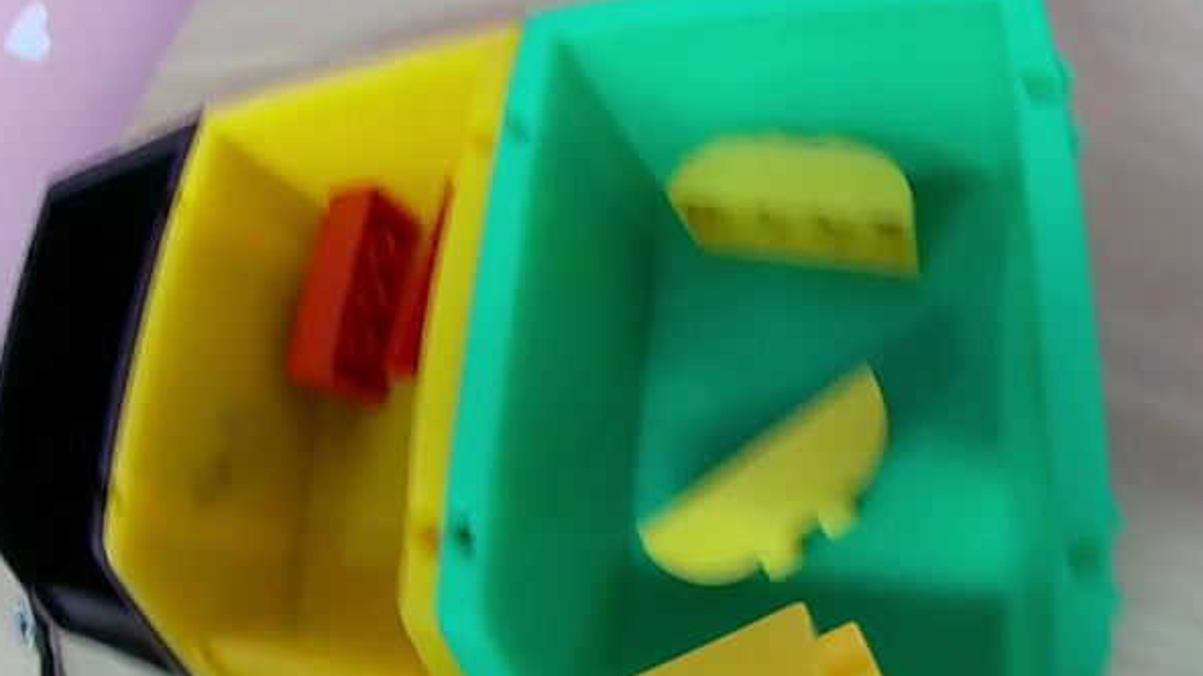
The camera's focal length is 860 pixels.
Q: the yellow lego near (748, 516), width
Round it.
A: It measures about 2 centimeters.
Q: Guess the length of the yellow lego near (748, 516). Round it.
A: It's about 6 centimeters long.
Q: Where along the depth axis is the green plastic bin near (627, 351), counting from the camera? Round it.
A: It's about 23 centimeters away.
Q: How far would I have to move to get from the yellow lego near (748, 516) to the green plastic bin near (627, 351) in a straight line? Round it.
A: 6 centimeters
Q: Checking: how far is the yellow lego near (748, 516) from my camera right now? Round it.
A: It's roughly 19 centimeters from the lens.
